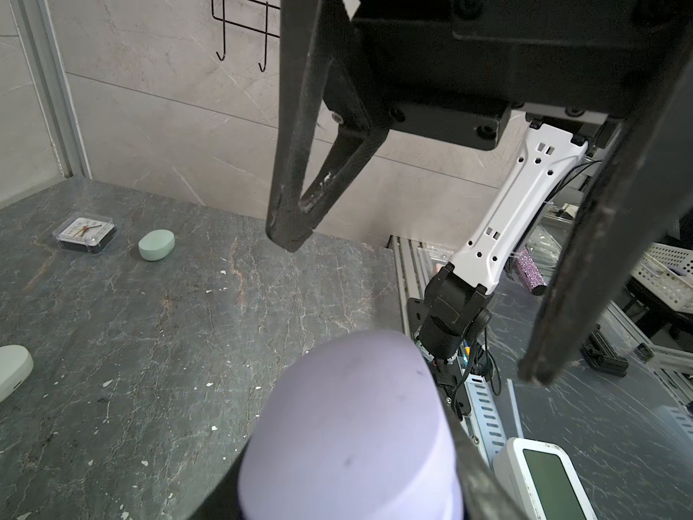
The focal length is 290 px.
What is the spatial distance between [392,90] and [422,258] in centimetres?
59.2

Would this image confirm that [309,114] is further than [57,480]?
No

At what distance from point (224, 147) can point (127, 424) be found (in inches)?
19.90

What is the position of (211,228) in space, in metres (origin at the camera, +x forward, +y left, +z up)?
(0.600, 0.271, 0.061)

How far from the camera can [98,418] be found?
32.0cm

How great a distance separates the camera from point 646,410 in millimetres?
477

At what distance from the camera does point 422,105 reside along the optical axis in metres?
0.114

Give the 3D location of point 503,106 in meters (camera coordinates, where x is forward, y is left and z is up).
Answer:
(0.100, -0.057, 0.052)

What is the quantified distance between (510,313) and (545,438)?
242 mm

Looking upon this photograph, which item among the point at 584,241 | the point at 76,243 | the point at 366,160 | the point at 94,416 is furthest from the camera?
the point at 76,243

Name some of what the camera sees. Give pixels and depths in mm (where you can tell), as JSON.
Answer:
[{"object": "mint case", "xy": [156, 244], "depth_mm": 498}, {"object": "lilac oval charging case", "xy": [350, 428]}, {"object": "small square clock", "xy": [85, 233], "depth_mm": 485}]

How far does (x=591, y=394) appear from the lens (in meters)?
0.477

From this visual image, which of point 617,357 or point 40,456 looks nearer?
point 40,456

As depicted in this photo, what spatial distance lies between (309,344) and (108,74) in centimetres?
62.8

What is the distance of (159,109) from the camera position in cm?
60.5

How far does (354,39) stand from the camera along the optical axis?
0.097 m

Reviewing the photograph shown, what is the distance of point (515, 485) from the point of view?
0.316 metres

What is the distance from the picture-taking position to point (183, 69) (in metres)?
0.560
